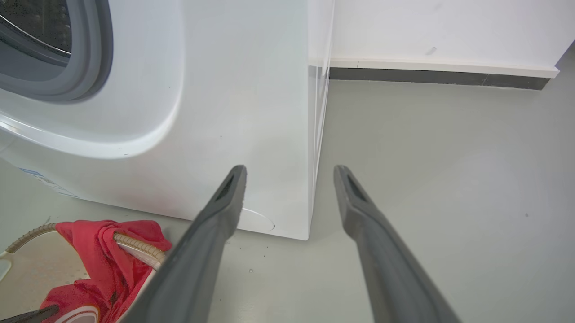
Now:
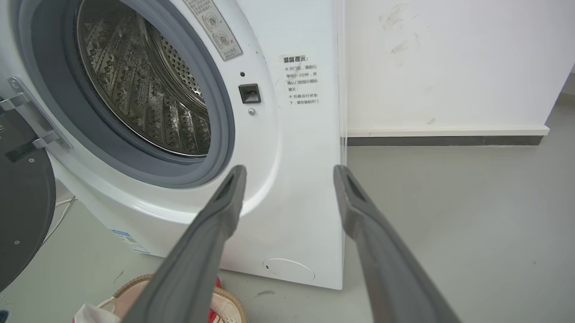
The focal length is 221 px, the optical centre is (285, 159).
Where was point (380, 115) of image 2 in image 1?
[372, 39]
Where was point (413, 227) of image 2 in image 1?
[395, 172]
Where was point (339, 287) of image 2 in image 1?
[304, 238]
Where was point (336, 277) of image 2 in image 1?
[301, 228]
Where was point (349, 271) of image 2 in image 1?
[317, 219]
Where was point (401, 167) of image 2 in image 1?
[388, 105]
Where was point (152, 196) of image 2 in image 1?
[39, 118]
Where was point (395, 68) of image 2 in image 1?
out of view
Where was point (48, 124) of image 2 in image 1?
out of view
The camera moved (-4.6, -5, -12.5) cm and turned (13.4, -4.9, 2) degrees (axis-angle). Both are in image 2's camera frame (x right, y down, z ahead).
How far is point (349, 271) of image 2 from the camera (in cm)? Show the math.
Match in image 1: (317, 219)
Lens distortion: small
Without the rotation = (317, 219) rotated by (-13.4, 4.9, -2) degrees = (344, 279)
Shift in y = 279 - 271 = 8 px, too small to triangulate
Estimated depth: about 53.9 cm
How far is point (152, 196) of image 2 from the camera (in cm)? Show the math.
Match in image 1: (39, 118)
Lens distortion: too large to triangulate
Estimated depth: about 45.0 cm
